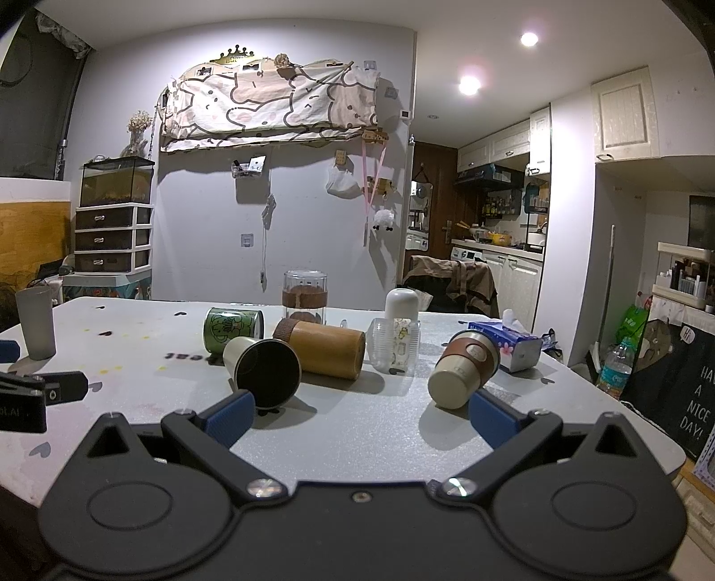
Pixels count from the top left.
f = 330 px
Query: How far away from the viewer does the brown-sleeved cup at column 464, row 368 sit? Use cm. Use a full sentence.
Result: The camera is separated from the brown-sleeved cup at column 464, row 368 by 38 centimeters.
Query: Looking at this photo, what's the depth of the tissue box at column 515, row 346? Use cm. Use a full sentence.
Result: The depth at the tissue box at column 515, row 346 is 49 centimeters.
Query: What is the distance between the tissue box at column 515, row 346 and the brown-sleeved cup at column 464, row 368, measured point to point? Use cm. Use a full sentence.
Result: The Euclidean distance from the tissue box at column 515, row 346 to the brown-sleeved cup at column 464, row 368 measures 16 centimeters.
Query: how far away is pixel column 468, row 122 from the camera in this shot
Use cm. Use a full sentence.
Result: From the lens, pixel column 468, row 122 is about 244 centimeters away.
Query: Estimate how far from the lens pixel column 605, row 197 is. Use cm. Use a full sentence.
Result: The distance from the camera to pixel column 605, row 197 comes out to 140 centimeters.
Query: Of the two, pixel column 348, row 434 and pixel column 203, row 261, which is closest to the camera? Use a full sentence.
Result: Of pixel column 203, row 261 and pixel column 348, row 434, the one nearer the lens is pixel column 348, row 434.
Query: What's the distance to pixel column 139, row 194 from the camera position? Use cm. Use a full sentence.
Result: Judging by eye, pixel column 139, row 194 is 109 centimeters from the camera.
